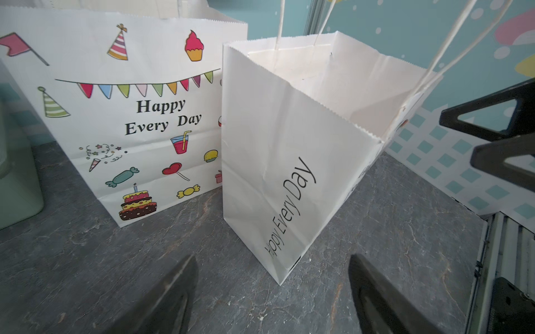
What lateral offset do the fingertips have to make up to be aligned with the bag at pixel column 281, row 85? Use a full sentence.
=> The arm's lateral step to align the jaws with the bag at pixel column 281, row 85 is 0.8 cm to the right.
would 3 cm of forward travel leave the gripper short of the bag at pixel column 281, row 85
=> yes
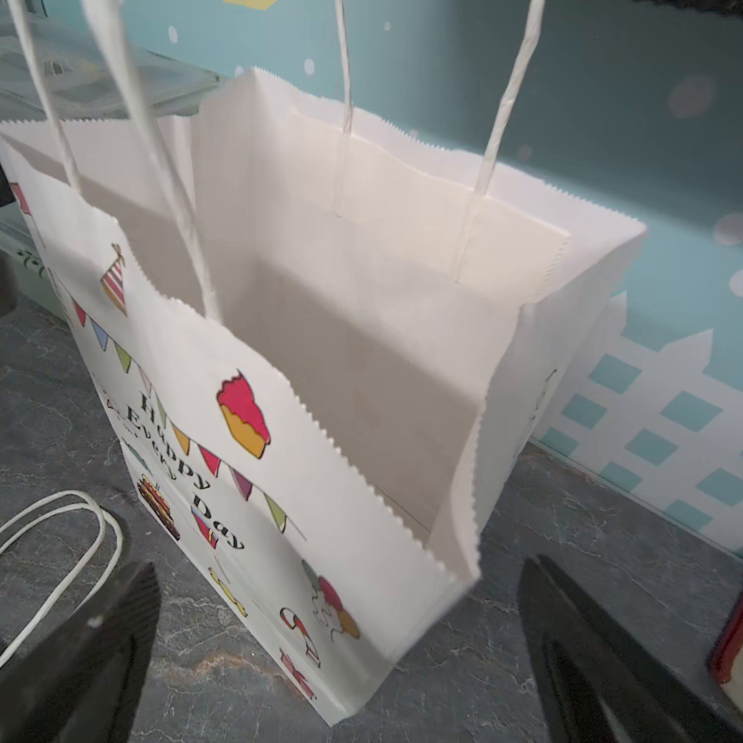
What lateral offset do the fingertips have to make up to be aligned with the bag at pixel column 408, row 254? Use a full sentence.
=> The arm's lateral step to align the jaws with the bag at pixel column 408, row 254 is 3.5 cm to the right.
would 6 cm of forward travel leave the gripper short of the bag at pixel column 408, row 254
=> yes
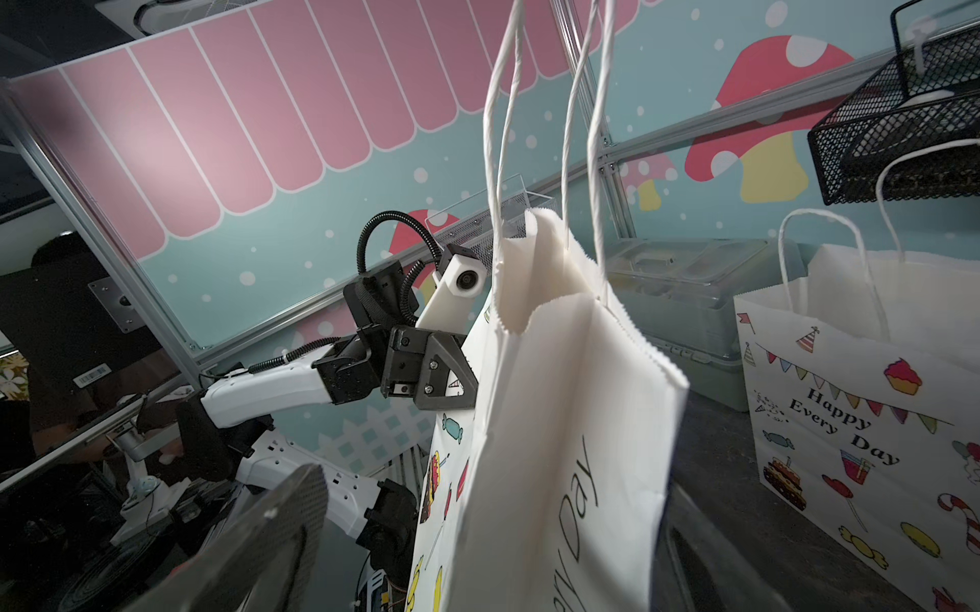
What lateral offset do the fingertips have to make up to be aligned with the bag at pixel column 859, row 338? Use a full sentence.
=> The arm's lateral step to align the jaws with the bag at pixel column 859, row 338 is 30.5 cm to the right.
would 14 cm of forward travel leave the gripper short of the bag at pixel column 859, row 338
=> yes
